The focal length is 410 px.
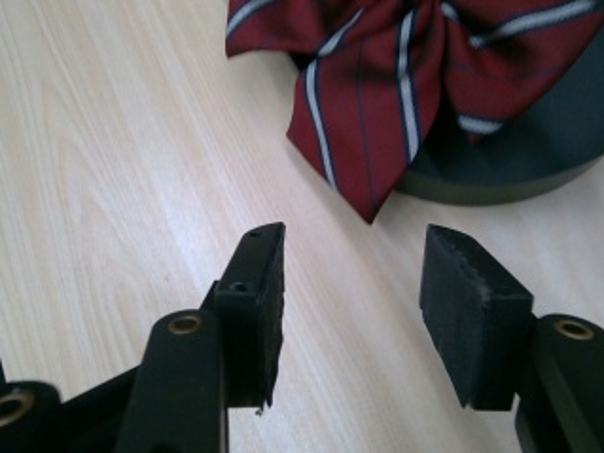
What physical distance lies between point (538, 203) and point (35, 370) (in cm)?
24.8

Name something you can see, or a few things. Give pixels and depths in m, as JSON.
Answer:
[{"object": "red striped bow", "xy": [415, 76], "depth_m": 0.159}]

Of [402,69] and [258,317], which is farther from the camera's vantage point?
[402,69]

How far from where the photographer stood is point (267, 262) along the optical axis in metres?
0.083

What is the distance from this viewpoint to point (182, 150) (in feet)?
0.710

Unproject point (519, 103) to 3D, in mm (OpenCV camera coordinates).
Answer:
(80, -45, 148)

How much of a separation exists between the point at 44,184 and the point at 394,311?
199mm

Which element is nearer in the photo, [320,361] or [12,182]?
[320,361]

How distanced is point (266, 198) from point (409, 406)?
112mm

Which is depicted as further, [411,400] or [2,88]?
[2,88]

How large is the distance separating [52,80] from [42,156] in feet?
0.159

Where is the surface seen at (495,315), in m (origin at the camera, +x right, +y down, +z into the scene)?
(0.032, 0.015, 0.067)

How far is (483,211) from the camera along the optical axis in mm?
178

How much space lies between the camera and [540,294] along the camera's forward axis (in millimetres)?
166

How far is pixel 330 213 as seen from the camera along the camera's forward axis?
0.631 feet

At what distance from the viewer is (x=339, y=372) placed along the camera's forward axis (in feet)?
0.572

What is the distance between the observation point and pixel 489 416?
15.9 centimetres

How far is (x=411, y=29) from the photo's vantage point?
0.168 meters
